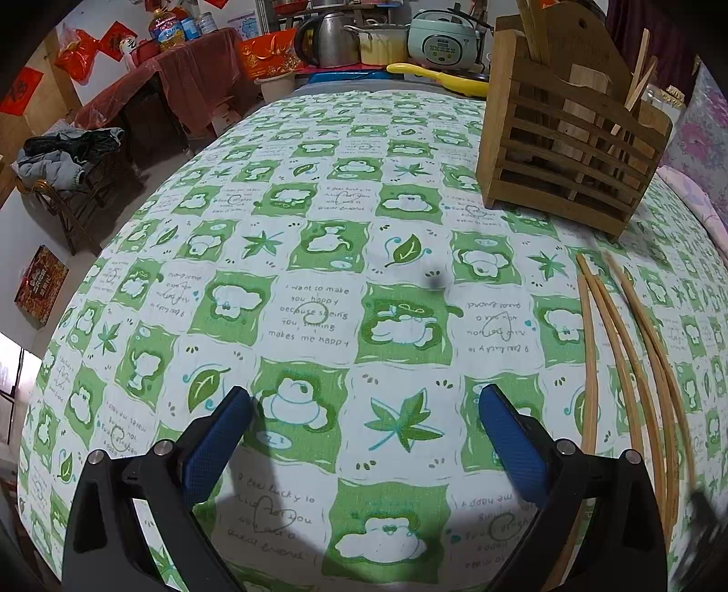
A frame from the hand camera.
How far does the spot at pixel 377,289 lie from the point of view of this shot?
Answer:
0.14 m
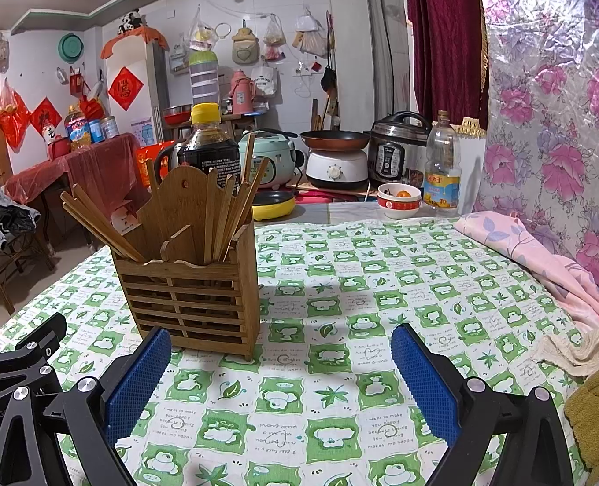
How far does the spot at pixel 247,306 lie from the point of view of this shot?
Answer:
0.26 m
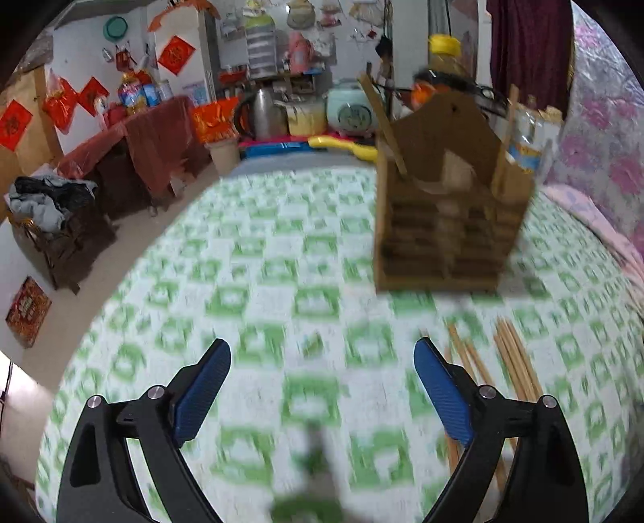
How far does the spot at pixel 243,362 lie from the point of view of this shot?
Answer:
0.19 m
